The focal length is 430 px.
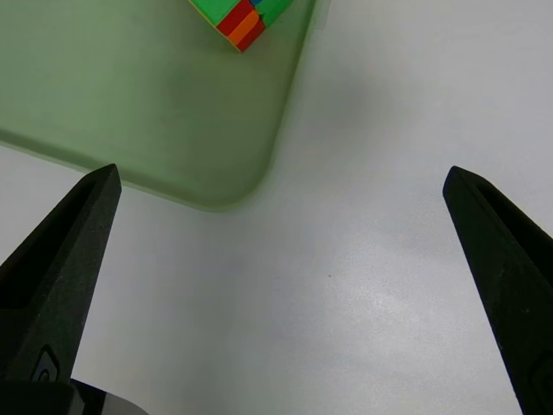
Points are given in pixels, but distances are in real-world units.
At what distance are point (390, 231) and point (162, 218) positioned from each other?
5.17 inches

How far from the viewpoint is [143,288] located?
10.27 inches

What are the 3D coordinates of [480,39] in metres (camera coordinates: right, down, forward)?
(0.102, -0.085, 0.221)

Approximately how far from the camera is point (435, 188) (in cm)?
23.4

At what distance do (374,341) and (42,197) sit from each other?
0.220 meters

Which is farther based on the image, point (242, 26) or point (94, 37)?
point (94, 37)

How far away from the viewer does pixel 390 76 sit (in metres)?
0.228

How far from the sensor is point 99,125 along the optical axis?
0.805ft

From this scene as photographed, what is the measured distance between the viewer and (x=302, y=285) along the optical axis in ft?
0.820

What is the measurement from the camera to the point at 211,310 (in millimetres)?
258

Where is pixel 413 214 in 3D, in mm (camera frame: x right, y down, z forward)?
(73, 4, 238)

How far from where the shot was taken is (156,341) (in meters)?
0.266

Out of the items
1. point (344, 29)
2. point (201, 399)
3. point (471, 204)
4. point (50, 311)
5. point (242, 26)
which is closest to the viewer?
point (50, 311)

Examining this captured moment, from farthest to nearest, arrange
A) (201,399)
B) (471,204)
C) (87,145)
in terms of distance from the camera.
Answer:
(201,399)
(87,145)
(471,204)

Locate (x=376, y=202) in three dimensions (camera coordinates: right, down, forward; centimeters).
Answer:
(5.4, -0.3, 23.9)

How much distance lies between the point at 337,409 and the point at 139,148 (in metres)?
0.195

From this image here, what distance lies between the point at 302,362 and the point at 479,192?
186mm

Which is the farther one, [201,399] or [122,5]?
[201,399]

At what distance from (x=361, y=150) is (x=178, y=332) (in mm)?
155

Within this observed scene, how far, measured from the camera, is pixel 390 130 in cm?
23.2

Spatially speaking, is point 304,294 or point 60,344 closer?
point 60,344

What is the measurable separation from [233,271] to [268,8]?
0.475 feet

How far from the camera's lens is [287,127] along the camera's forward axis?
0.237m
